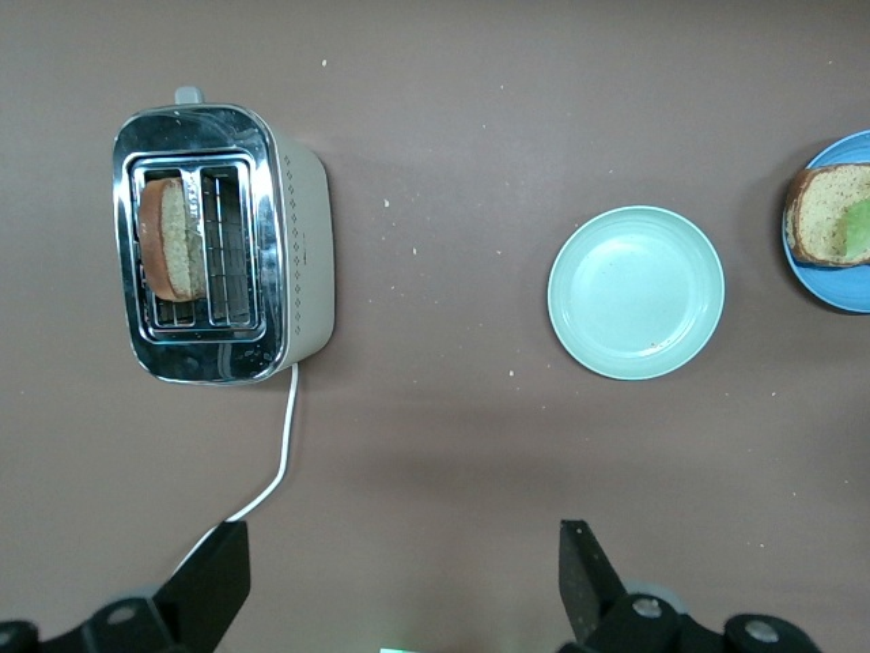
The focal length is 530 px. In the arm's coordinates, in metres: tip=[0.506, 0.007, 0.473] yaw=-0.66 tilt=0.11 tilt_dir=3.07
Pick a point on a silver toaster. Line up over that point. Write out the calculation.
Silver toaster: pixel (254, 187)
Spot straight below the gripper: (466, 325)
Gap right in the picture ≈ -0.173 m
Gap up in the picture ≈ 0.145 m
Picture right, in the arm's axes = (cos(yaw), sin(yaw)) = (cos(-0.66), sin(-0.66)) = (0.790, -0.613)
Picture up, in the arm's axes = (-sin(yaw), cos(yaw)) = (0.613, 0.790)
Move = gap right × picture right + gap up × picture up = -0.173 × (0.790, -0.613) + 0.145 × (0.613, 0.790) = (-0.048, 0.221) m
Goal = tip + move = (0.506, 0.007) + (-0.048, 0.221) = (0.458, 0.228) m
Distance to move = √((-0.048)² + 0.221²) = 0.226 m
Lined up to begin with (within 0.02 m)? 0.226 ≥ 0.02, so no
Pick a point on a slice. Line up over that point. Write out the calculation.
Slice: pixel (170, 241)
Spot straight below the gripper: (466, 325)
Gap right in the picture ≈ -0.233 m
Gap up in the picture ≈ 0.100 m
Picture right, in the arm's axes = (cos(yaw), sin(yaw)) = (cos(-0.66), sin(-0.66)) = (0.790, -0.613)
Picture up, in the arm's axes = (-sin(yaw), cos(yaw)) = (0.613, 0.790)
Move = gap right × picture right + gap up × picture up = -0.233 × (0.790, -0.613) + 0.100 × (0.613, 0.790) = (-0.123, 0.222) m
Goal = tip + move = (0.506, 0.007) + (-0.123, 0.222) = (0.383, 0.229) m
Distance to move = √((-0.123)² + 0.222²) = 0.254 m
Lined up to begin with (within 0.02 m)? 0.254 ≥ 0.02, so no
